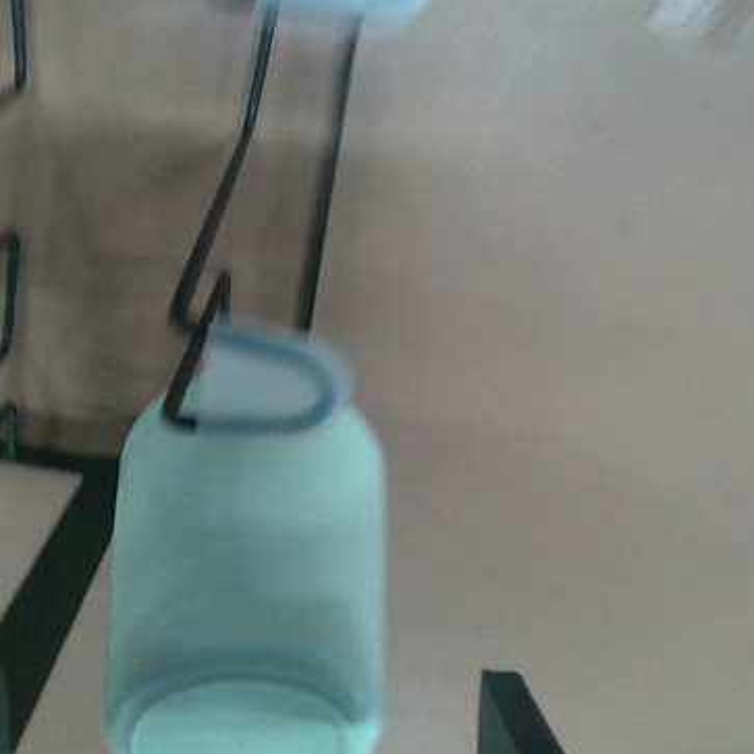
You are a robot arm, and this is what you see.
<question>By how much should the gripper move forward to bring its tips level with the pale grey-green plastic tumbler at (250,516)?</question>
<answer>The remaining forward travel before the fingers are even with the pale grey-green plastic tumbler at (250,516) is 2.6 cm.</answer>
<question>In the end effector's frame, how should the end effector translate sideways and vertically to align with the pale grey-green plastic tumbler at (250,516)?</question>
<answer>To center the pale grey-green plastic tumbler at (250,516) on the tool axis, the gripper moves 0.1 cm to the left and 2.9 cm up.</answer>
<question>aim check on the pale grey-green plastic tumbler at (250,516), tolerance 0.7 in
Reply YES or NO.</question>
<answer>NO</answer>
